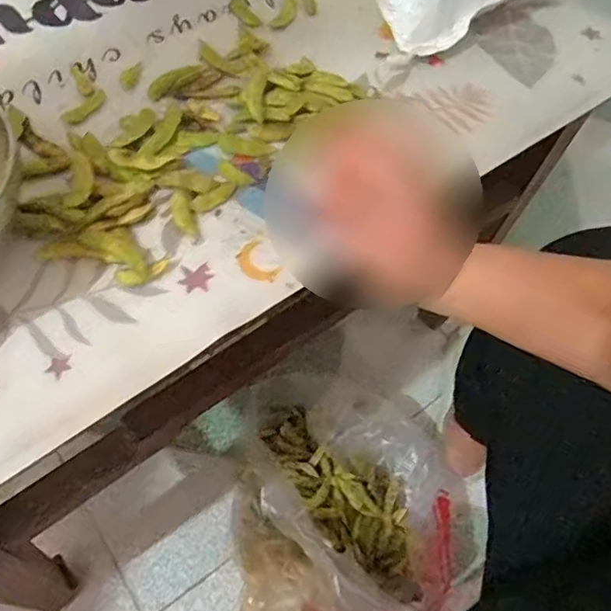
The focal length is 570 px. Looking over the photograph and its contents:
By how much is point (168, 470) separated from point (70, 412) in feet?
1.70

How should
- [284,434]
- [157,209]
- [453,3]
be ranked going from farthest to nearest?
[284,434] > [453,3] > [157,209]

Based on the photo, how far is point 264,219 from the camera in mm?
384

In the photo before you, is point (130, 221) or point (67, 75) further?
point (67, 75)

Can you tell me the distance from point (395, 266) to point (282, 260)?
0.07 metres

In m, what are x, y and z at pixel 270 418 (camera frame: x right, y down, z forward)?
(-0.057, 0.160, 0.831)

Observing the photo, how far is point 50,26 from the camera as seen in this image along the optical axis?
0.47m

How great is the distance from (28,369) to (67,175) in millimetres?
146

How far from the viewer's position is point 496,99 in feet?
1.58

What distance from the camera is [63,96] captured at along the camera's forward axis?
0.42m

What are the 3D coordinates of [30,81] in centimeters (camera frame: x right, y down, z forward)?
(-22.7, -18.5, 43.4)

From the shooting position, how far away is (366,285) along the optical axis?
0.37 metres

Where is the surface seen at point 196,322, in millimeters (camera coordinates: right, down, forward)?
(-68, 10, 340)

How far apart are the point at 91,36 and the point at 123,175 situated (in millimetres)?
179

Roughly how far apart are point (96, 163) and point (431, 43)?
0.30 meters

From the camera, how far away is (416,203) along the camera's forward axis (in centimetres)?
36.9

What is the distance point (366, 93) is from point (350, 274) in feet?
0.59

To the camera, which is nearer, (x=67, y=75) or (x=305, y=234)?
(x=305, y=234)

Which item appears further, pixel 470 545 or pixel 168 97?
pixel 470 545

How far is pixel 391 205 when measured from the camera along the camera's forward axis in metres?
0.36

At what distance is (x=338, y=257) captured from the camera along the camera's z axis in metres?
0.37

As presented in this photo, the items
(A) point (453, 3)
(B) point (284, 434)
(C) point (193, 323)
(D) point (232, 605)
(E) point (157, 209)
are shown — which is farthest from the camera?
(B) point (284, 434)

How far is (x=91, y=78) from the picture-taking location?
440 millimetres
